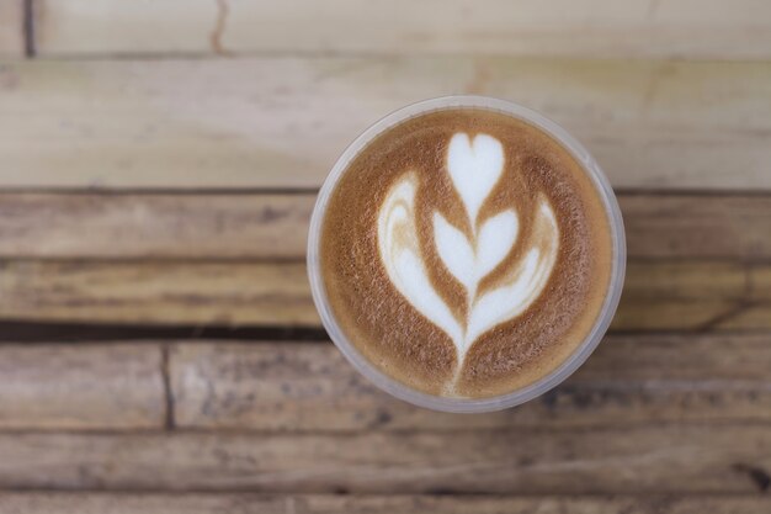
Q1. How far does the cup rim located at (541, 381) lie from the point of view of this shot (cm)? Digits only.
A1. 30.9

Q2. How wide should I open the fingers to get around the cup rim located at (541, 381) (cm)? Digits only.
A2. 9.0

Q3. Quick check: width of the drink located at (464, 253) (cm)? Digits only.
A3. 8.8

